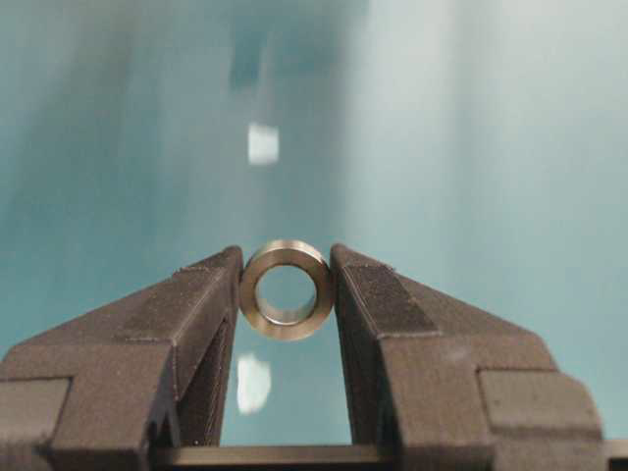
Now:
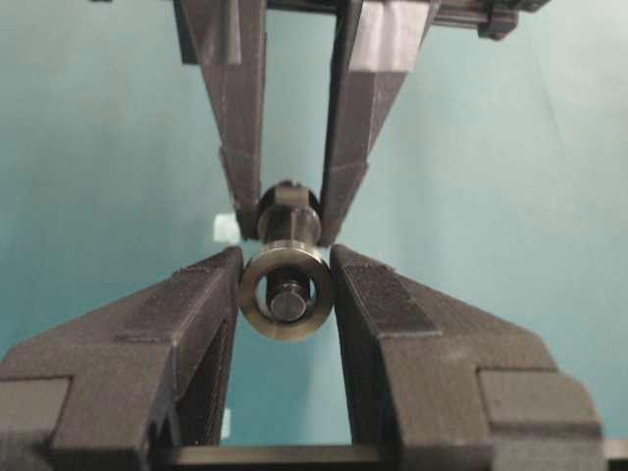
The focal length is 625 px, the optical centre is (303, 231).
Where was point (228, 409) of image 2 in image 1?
[278, 150]
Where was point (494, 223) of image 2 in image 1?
out of view
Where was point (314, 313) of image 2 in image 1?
moved
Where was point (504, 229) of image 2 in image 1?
out of view
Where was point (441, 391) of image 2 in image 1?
on the gripper
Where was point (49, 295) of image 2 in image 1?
[100, 49]
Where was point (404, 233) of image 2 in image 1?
out of view
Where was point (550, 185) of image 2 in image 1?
out of view
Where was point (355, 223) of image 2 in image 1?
out of view
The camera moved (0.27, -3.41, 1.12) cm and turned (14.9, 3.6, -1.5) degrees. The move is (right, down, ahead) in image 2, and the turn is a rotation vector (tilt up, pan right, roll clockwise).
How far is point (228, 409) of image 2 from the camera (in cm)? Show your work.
In image 1: (278, 150)
Lens distortion: small
Corrected for the turn = (278, 150) rotated by (-14.9, -3.6, 1.5) degrees = (238, 312)
Disparity in y = 312 - 409 = -97 px
Pixels from centre = 312 - 231 = 81 px
Depth = (focal length · move down - pixels from centre · move ahead) / disparity = (625 · (-3.41) - 81 · 1.12) / (-97) = (-2131.25 - 90.72) / (-97) = -2221.97 / (-97) = 22.9 cm
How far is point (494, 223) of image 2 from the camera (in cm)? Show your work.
In image 1: out of view, so can't triangulate
Estimated depth ≈ 29.2 cm
